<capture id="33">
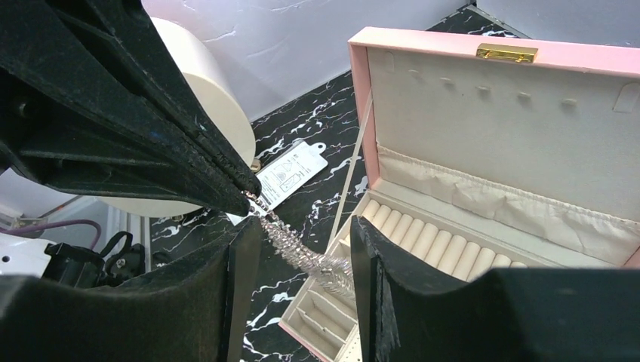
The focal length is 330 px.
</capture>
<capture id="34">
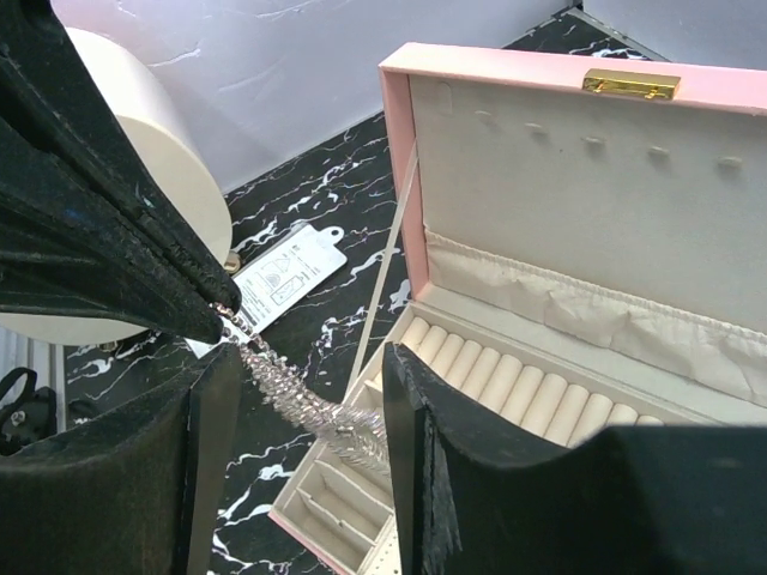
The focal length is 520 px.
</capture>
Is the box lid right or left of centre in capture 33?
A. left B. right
B.
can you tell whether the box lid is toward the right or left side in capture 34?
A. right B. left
A.
